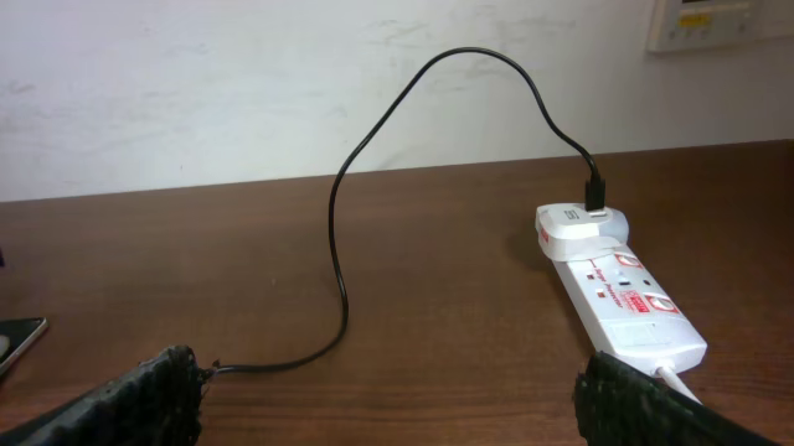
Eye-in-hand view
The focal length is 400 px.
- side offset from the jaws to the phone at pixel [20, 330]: 0.348 m to the left.
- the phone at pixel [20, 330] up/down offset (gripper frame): 0.175 m down.
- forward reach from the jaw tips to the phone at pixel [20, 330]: 0.222 m.
